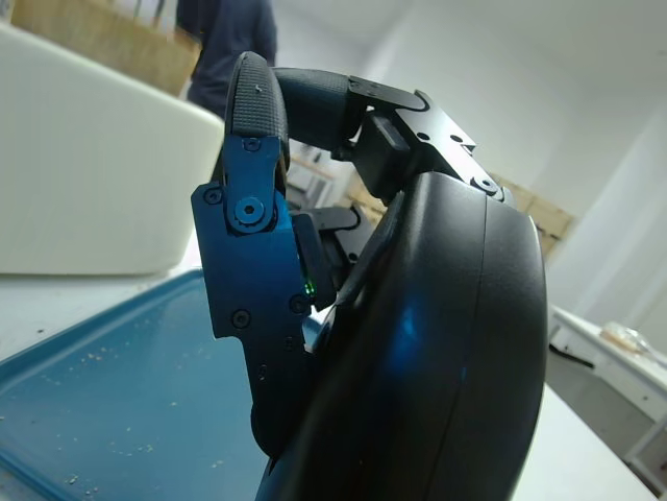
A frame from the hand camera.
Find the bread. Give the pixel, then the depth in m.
The camera can't see the bread from here.

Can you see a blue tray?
yes

